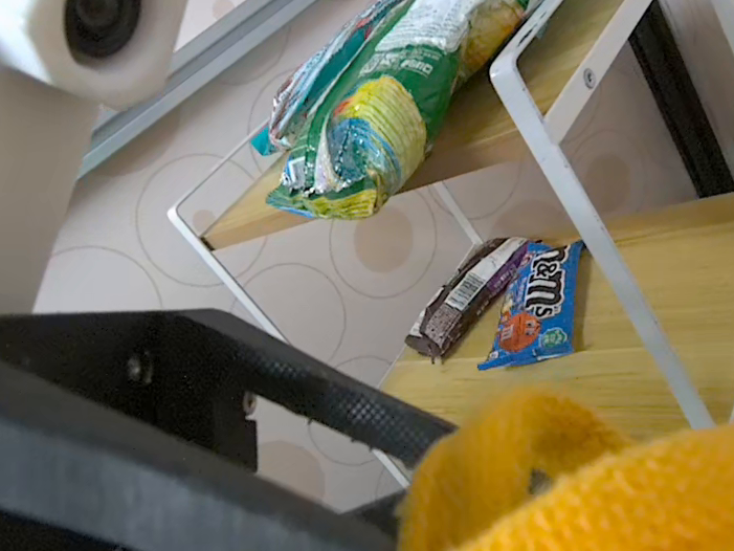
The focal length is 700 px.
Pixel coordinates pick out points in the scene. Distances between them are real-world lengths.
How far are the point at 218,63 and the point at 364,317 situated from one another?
0.246m

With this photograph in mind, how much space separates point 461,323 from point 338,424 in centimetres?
38.0

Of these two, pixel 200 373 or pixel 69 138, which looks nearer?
pixel 69 138

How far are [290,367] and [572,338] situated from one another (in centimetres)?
31.7

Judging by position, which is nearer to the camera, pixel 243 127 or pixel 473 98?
pixel 473 98

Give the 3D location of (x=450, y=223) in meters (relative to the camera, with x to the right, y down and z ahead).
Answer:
(0.085, -0.047, 0.675)

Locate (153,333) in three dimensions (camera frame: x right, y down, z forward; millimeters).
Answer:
(-46, 12, 165)

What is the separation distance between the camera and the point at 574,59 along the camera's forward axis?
0.286 m

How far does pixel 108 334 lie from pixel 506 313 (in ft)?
1.182

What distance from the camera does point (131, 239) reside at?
60.2 cm

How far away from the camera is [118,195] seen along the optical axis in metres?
0.591

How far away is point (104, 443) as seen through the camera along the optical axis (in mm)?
84

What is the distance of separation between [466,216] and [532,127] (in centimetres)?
42.3

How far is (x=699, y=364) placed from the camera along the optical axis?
35.6 centimetres

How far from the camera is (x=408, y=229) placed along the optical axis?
666 millimetres

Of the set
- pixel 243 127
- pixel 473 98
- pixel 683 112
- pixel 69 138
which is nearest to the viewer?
pixel 69 138

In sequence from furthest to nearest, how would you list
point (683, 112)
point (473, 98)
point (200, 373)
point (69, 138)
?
point (683, 112) > point (473, 98) > point (200, 373) > point (69, 138)

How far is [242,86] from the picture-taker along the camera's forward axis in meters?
0.599

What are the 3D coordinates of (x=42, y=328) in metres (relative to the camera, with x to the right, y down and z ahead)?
(-0.056, 0.009, 0.133)

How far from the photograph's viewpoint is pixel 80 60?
13.5 cm

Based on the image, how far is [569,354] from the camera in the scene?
17.11 inches

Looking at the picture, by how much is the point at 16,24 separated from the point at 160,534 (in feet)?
0.268

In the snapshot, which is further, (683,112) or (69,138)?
(683,112)
